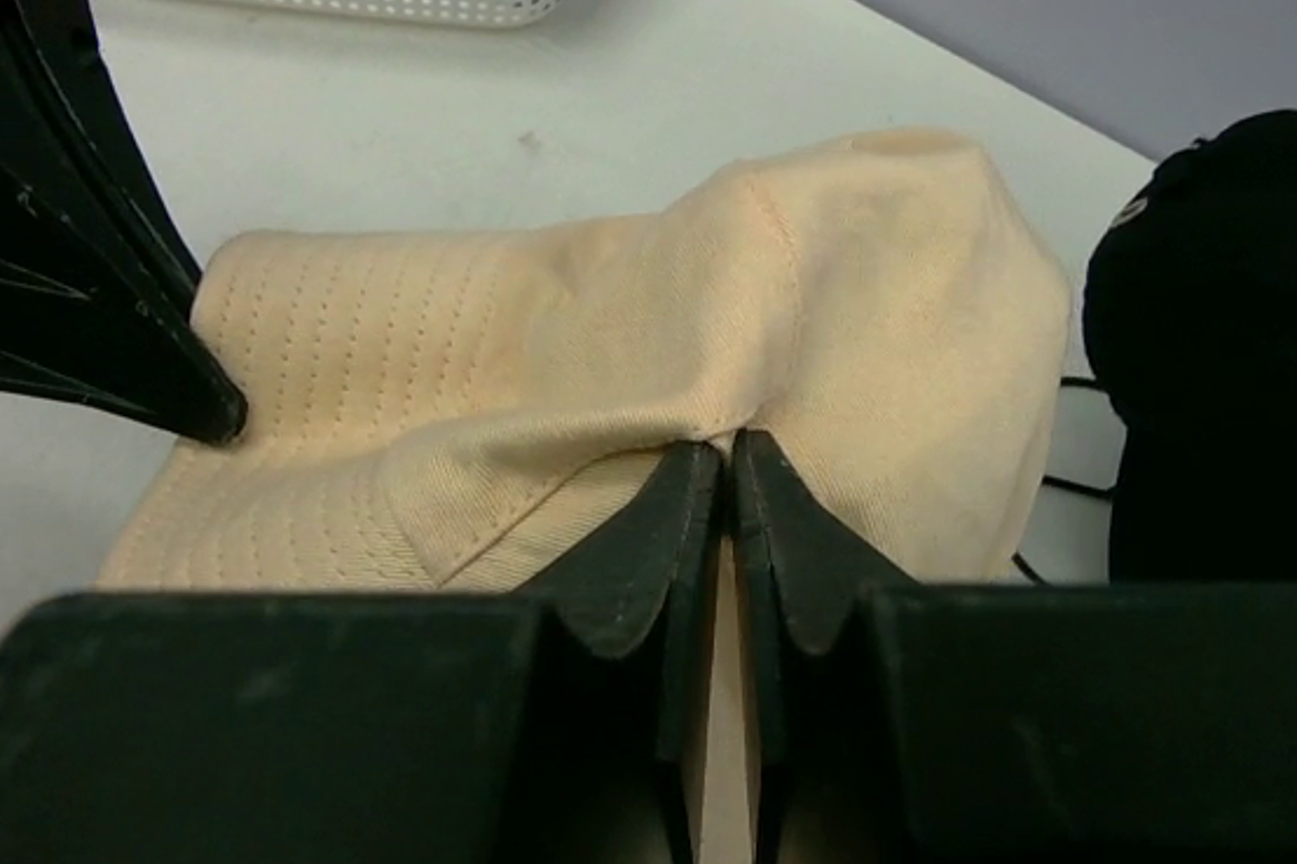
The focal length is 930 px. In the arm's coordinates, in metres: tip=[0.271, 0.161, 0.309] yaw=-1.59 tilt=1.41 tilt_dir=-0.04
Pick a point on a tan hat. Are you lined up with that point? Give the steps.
Tan hat: at (413, 471)
Going straight down, the gripper lands at: (710, 431)
Error right in the picture ~ -0.049 m
Error up in the picture ~ -0.002 m
Picture right, in the arm's axes = (cos(yaw), sin(yaw)) = (cos(-1.59), sin(-1.59)) = (-0.019, -1.000)
Picture up, in the arm's axes = (-sin(yaw), cos(yaw)) = (1.000, -0.019)
Move = error right * picture right + error up * picture up = -0.049 * (-0.019, -1.000) + (-0.002) * (1.000, -0.019) = (-0.001, 0.049) m
Goal = tip + move = (0.271, 0.161) + (-0.001, 0.049) = (0.270, 0.210) m
Length of the move = sqrt((-0.001)**2 + 0.049**2) = 0.049 m
Lined up (within 0.02 m)? 0.049 >= 0.02, so no
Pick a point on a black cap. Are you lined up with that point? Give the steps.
Black cap: at (1281, 319)
Going straight down, the gripper lands at: (710, 431)
Error right in the picture ~ 0.210 m
Error up in the picture ~ 0.100 m
Picture right, in the arm's axes = (cos(yaw), sin(yaw)) = (cos(-1.59), sin(-1.59)) = (-0.019, -1.000)
Picture up, in the arm's axes = (-sin(yaw), cos(yaw)) = (1.000, -0.019)
Move = error right * picture right + error up * picture up = 0.210 * (-0.019, -1.000) + 0.100 * (1.000, -0.019) = (0.096, -0.212) m
Goal = tip + move = (0.271, 0.161) + (0.096, -0.212) = (0.367, -0.051) m
Length of the move = sqrt(0.096**2 + (-0.212)**2) = 0.233 m
Lined up (within 0.02 m)? 0.233 >= 0.02, so no
